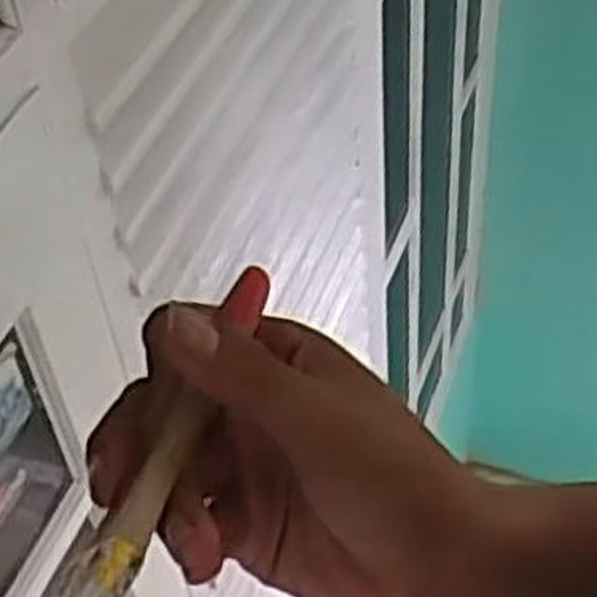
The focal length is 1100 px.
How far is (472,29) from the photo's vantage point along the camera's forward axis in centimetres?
150.8

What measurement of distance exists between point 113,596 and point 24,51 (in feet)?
1.16

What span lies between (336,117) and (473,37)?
1.820ft

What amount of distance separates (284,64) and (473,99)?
818 mm

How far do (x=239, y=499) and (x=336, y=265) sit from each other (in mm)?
817

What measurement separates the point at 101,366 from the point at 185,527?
44.4 centimetres

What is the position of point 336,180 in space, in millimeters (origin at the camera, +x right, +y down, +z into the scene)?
(39, -118, 1092)

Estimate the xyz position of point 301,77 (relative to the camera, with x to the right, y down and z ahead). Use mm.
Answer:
(3, -187, 923)

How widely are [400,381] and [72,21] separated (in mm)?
1121

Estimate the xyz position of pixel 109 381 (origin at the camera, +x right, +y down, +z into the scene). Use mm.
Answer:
(-122, 53, 726)

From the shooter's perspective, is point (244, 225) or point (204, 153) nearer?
point (204, 153)

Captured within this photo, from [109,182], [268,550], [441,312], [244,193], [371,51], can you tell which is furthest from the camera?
[441,312]

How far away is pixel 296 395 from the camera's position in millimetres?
316

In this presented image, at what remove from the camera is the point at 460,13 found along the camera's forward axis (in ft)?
4.72

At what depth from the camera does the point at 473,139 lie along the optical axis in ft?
5.73

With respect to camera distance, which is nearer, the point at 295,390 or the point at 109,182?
the point at 295,390

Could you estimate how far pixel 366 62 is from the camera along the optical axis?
3.475 ft

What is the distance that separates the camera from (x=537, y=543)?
0.37m

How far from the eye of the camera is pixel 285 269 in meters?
1.01

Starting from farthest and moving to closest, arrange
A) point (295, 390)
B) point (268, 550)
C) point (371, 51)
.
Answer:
point (371, 51) > point (268, 550) > point (295, 390)

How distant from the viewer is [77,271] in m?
0.67

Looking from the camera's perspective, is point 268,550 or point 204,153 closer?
point 268,550

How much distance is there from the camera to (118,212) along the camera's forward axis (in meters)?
0.68
